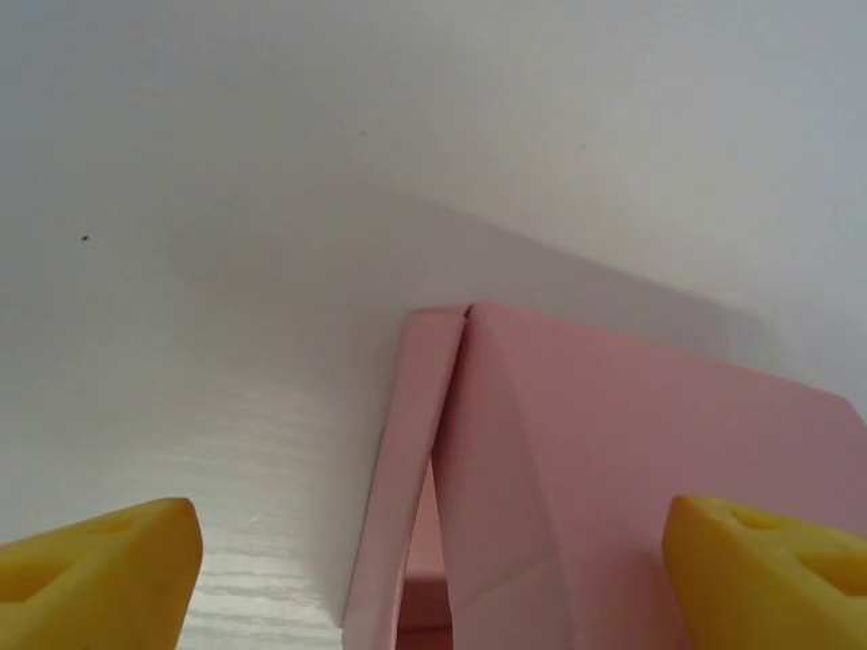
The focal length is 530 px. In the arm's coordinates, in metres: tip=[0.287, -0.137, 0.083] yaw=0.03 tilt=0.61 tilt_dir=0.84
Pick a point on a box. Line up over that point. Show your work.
Box: pixel (637, 475)
Where the gripper would land: (335, 436)
Error right in the picture ~ 0.048 m
Error up in the picture ~ 0.002 m
Picture right, in the arm's axes = (cos(yaw), sin(yaw)) = (cos(0.03), sin(0.03)) = (1.000, 0.030)
Picture up, in the arm's axes = (-sin(yaw), cos(yaw)) = (-0.030, 1.000)
Move = error right * picture right + error up * picture up = 0.048 * (1.000, 0.030) + 0.002 * (-0.030, 1.000) = (0.048, 0.003) m
Goal = tip + move = (0.287, -0.137) + (0.048, 0.003) = (0.335, -0.134) m
Distance to move = sqrt(0.048**2 + 0.003**2) = 0.048 m
Already lined up (within 0.02 m)? 0.048 >= 0.02, so no
